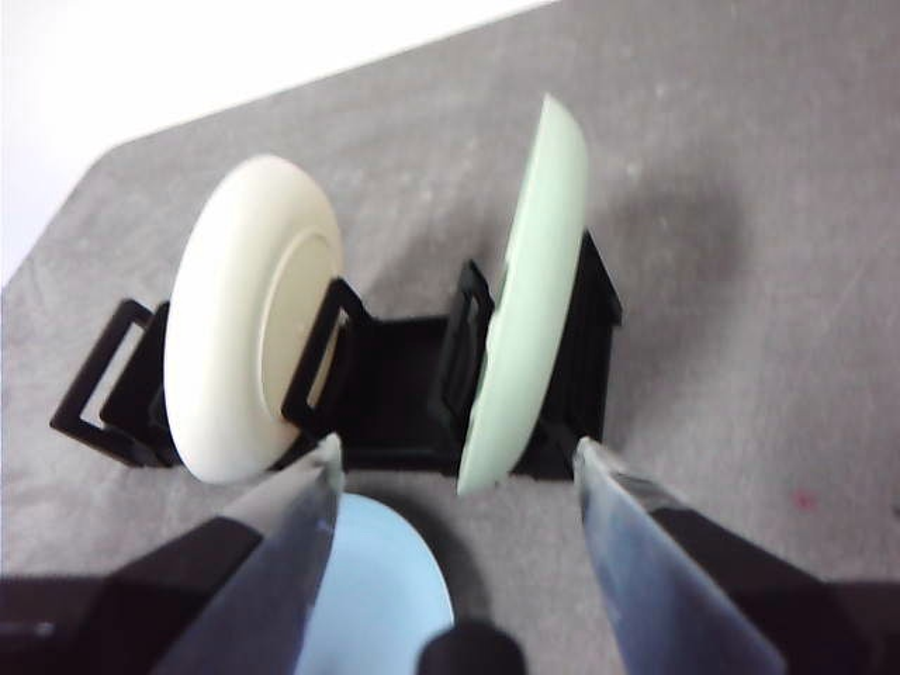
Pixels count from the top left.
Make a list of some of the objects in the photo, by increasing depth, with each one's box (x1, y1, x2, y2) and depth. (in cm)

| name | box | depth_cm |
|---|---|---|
| light green plate | [457, 96, 588, 494] | 22.9 |
| light blue plate | [295, 494, 453, 675] | 36.3 |

